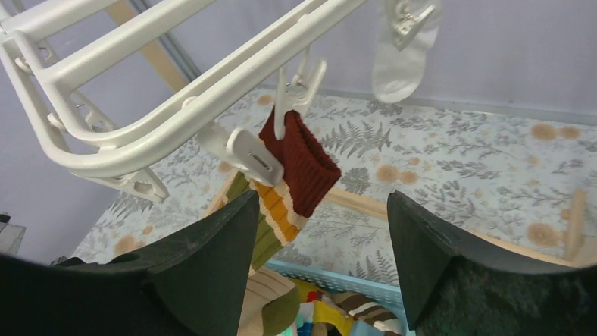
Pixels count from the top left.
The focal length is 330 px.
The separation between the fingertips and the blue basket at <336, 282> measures 36 centimetres.
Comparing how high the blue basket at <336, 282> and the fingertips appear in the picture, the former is lower.
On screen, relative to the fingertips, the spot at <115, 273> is lower.
